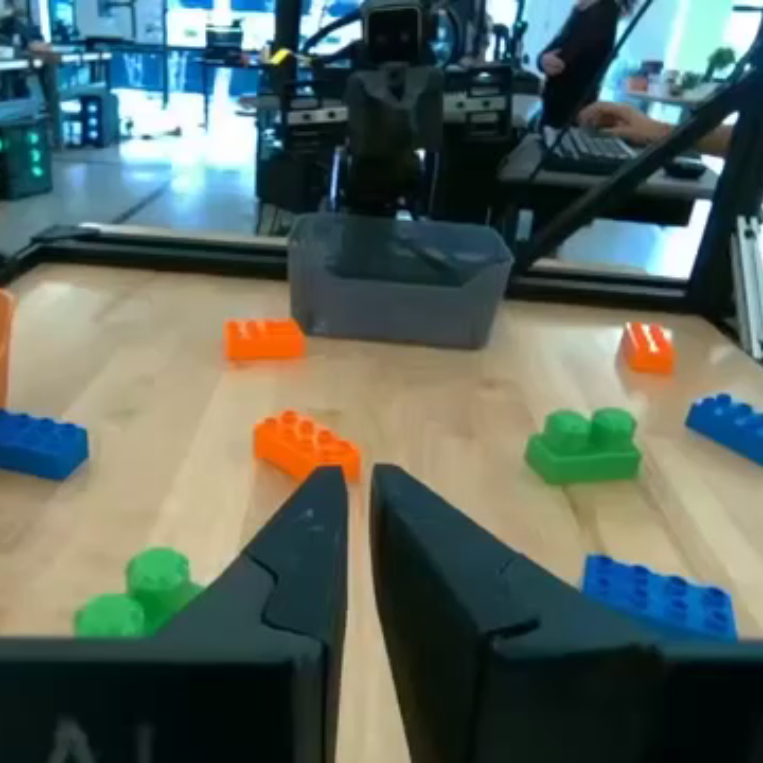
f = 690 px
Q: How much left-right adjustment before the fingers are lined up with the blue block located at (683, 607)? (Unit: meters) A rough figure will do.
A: 0.16 m to the right
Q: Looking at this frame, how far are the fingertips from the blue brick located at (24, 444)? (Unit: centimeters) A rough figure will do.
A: About 34 cm
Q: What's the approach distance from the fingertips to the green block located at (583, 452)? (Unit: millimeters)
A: About 288 mm
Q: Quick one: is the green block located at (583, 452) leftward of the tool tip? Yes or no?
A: No
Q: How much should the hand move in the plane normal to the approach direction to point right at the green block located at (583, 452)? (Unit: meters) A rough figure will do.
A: 0.17 m to the right, 0.13 m down
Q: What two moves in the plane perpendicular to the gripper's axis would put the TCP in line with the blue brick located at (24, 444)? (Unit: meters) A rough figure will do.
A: 0.17 m to the left, 0.11 m down
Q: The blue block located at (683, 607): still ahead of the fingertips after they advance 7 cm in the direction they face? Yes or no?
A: Yes
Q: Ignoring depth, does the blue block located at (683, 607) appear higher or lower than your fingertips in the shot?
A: Lower
